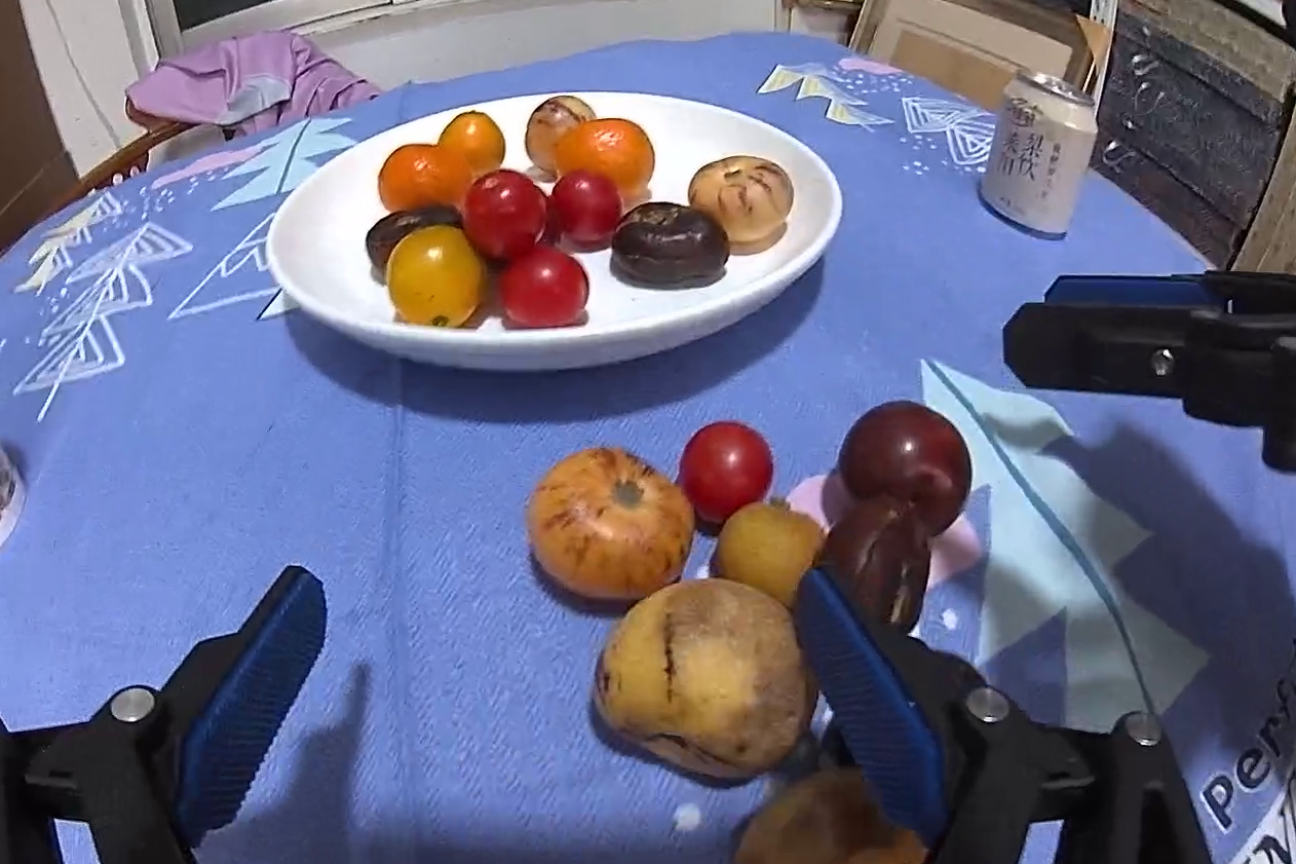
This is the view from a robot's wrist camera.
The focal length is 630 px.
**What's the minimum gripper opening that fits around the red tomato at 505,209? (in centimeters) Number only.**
2.9

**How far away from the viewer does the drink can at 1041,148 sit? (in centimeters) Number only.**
25.3

